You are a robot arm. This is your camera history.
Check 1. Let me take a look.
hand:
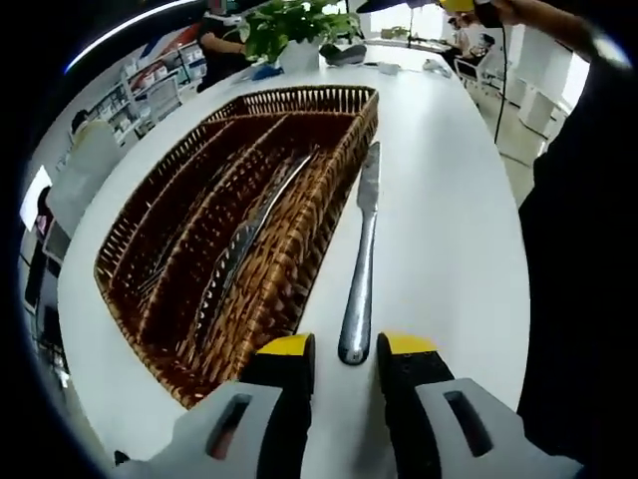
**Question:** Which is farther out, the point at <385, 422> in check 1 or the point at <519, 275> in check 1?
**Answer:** the point at <519, 275> in check 1

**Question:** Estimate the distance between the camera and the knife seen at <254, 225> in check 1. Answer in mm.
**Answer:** 168 millimeters

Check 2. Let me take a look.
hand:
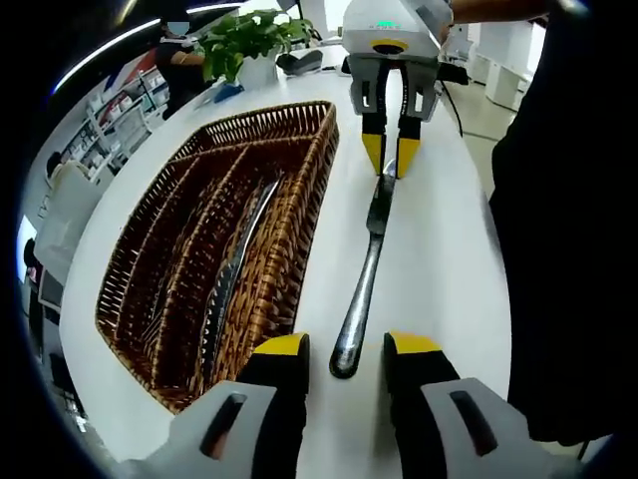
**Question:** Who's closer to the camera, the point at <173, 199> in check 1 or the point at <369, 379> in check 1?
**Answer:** the point at <369, 379> in check 1

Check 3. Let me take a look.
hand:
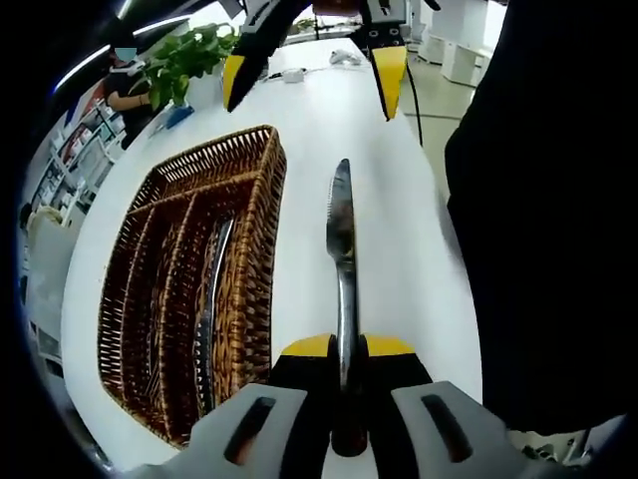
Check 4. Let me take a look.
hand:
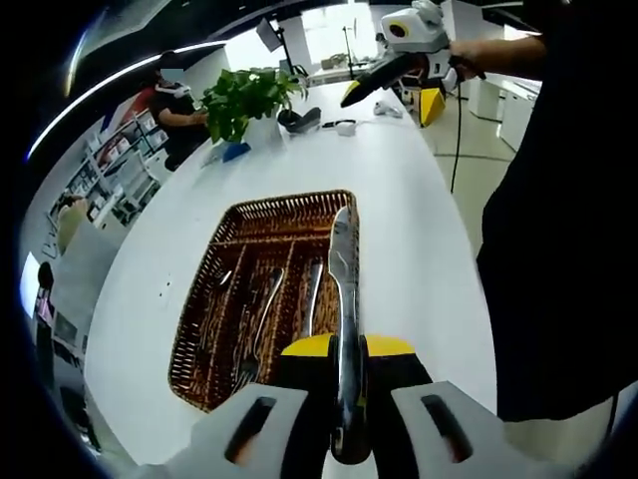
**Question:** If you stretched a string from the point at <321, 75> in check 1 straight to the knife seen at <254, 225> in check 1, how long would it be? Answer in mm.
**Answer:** 543 millimeters

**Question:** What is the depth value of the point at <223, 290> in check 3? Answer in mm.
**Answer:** 176 millimeters

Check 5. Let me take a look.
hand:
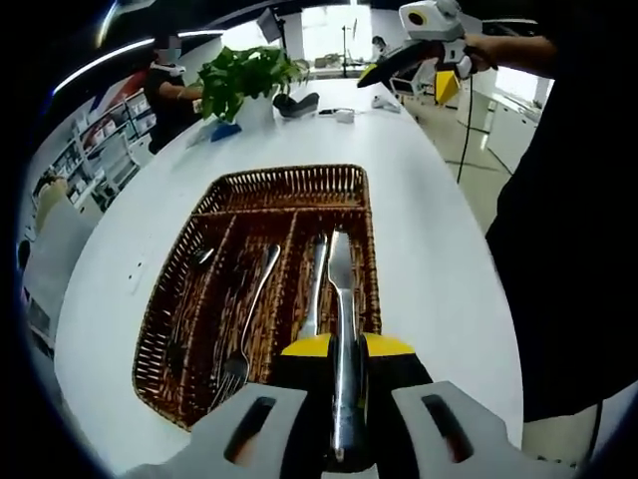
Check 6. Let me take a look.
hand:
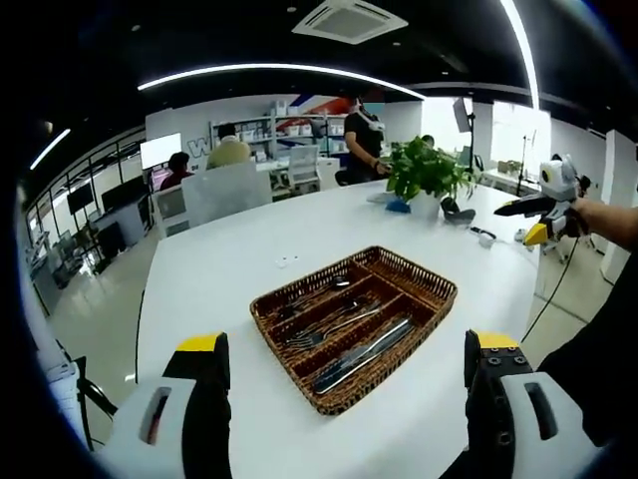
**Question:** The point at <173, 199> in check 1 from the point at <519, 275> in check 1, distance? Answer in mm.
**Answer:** 339 millimeters

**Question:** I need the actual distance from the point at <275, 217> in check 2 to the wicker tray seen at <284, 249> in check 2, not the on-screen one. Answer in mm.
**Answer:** 76 millimeters

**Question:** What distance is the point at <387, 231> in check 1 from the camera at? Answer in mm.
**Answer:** 162 millimeters

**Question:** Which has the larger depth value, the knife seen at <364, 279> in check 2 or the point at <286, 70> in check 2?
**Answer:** the point at <286, 70> in check 2

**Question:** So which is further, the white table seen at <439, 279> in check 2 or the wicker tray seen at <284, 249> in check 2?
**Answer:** the white table

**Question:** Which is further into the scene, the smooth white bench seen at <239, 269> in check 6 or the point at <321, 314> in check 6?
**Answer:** the smooth white bench seen at <239, 269> in check 6

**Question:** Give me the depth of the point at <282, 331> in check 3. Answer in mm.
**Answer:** 160 millimeters

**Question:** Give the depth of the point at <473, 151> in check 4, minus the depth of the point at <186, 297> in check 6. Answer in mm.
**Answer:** 1280 millimeters

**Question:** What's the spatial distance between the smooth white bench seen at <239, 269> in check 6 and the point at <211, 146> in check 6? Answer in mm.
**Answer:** 4654 millimeters

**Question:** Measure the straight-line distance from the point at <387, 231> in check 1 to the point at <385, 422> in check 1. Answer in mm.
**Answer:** 137 millimeters

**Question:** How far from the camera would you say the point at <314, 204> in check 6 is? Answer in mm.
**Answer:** 1049 millimeters

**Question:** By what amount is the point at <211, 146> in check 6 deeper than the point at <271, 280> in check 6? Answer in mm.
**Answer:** 3178 millimeters

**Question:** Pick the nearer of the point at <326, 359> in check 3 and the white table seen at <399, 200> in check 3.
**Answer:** the point at <326, 359> in check 3

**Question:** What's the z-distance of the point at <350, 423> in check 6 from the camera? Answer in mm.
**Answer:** 214 millimeters

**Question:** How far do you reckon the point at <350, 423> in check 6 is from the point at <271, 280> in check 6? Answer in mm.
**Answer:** 382 millimeters

